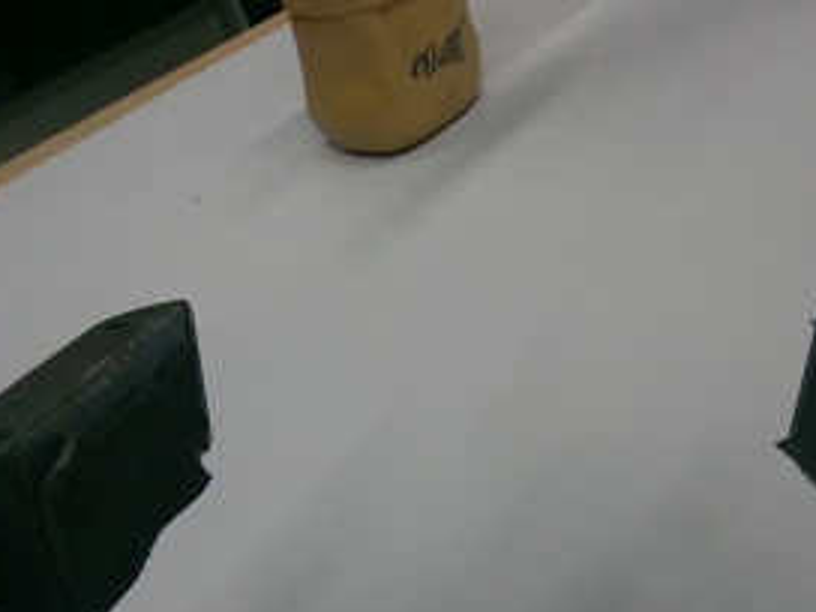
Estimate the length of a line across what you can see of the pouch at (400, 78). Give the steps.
Real span ≈ 8.1 cm
Opposite edges: (304, 78), (481, 78)
Apparent span = 481 − 304 = 177 px
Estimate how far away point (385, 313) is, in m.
0.22
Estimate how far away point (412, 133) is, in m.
0.28
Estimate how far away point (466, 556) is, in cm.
14.9
